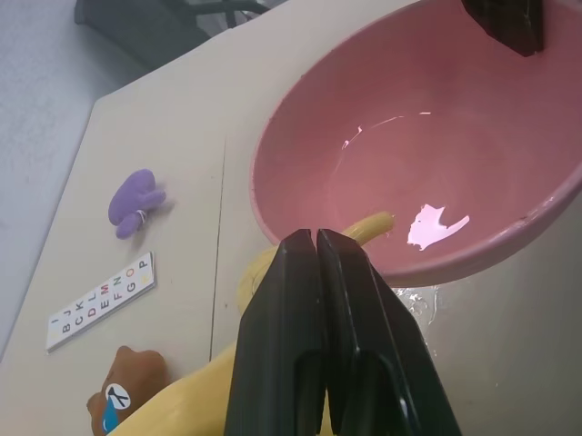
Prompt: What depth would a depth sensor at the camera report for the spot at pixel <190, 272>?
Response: 17.7in

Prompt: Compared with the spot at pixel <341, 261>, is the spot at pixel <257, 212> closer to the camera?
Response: no

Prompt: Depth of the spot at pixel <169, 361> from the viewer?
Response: 15.7in

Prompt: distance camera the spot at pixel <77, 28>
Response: 35.1in

